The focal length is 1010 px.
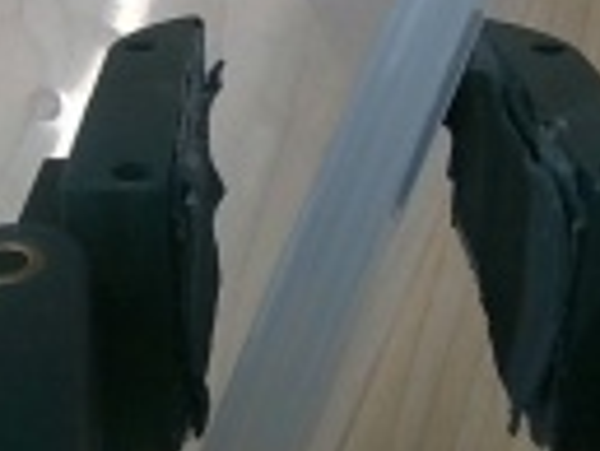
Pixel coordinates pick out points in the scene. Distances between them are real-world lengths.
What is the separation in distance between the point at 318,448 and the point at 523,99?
8.5cm

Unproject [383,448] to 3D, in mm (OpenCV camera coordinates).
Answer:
(13, 34, 161)

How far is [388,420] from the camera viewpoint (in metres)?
0.161

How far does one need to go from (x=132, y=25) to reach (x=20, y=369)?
120 millimetres

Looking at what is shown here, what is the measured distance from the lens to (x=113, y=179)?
8.0 cm

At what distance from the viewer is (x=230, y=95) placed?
0.562 ft

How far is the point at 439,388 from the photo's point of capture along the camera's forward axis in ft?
0.526

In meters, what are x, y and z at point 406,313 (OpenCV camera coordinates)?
(0.017, 0.014, 0.163)

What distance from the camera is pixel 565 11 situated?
0.539 feet

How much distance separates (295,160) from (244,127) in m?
0.011

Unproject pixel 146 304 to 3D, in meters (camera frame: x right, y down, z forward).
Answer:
(-0.012, 0.006, 0.080)

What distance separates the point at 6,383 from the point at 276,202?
0.106 m

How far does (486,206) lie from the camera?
0.099m

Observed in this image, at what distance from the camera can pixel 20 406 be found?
0.203 feet

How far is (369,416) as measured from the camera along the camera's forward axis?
0.162 m

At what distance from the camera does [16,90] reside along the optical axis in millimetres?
177
